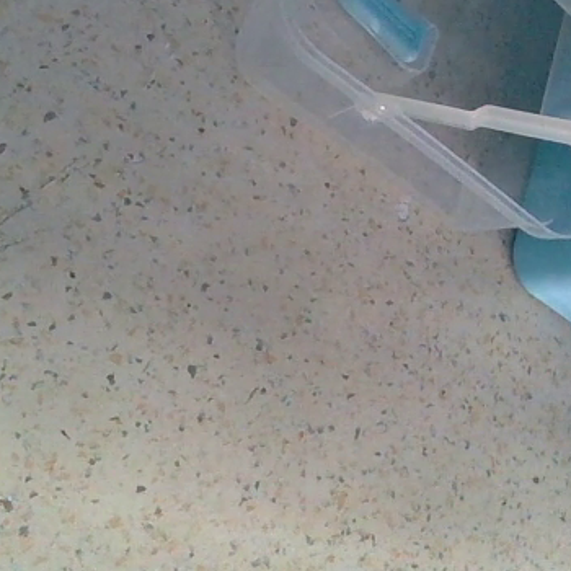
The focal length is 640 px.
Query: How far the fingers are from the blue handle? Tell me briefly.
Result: Something like 0.228 metres.
